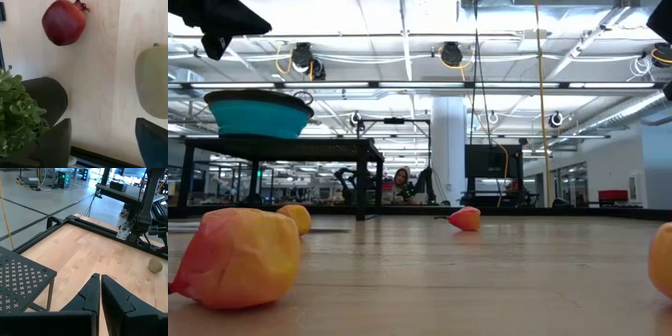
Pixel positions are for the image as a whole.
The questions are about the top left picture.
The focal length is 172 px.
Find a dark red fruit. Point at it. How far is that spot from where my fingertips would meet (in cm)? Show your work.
Where the fingertips would meet: at (103, 124), depth ~ 10.9 cm
Dark red fruit: at (64, 21), depth ~ 17.4 cm
Forward = object depth - fingertip depth = 17.4 - 10.9 = 6.5 cm
Right of the fingertips ~ -3.3 cm
Down from the fingertips ~ -9.4 cm
Distance = sqrt(forward**2 + right**2 + down**2) = sqrt(6.5**2 + (-3.3)**2 + (-9.4)**2) = 11.9 cm
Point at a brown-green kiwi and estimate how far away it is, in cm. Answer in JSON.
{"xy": [162, 79], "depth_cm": 14.9}
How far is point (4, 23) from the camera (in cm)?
26.0
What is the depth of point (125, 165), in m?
0.243
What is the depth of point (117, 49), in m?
0.199
